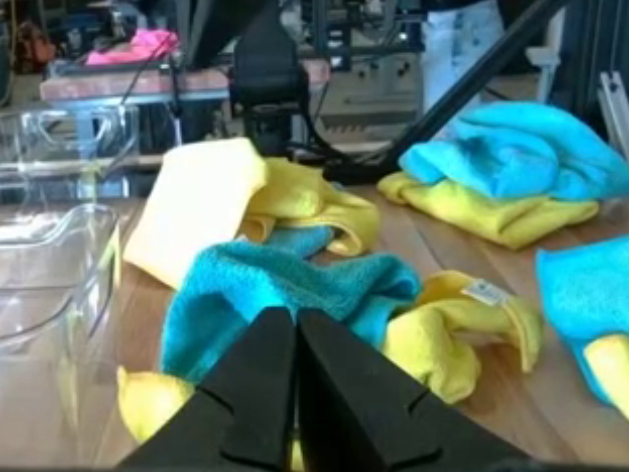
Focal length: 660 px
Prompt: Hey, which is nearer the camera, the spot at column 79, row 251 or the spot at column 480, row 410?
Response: the spot at column 480, row 410

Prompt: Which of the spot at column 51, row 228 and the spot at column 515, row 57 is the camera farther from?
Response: the spot at column 515, row 57

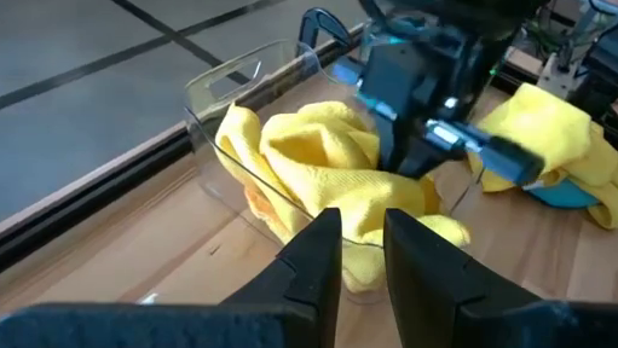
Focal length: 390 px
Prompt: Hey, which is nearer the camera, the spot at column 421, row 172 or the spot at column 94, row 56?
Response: the spot at column 421, row 172

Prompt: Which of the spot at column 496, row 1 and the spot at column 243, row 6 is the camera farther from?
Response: the spot at column 243, row 6

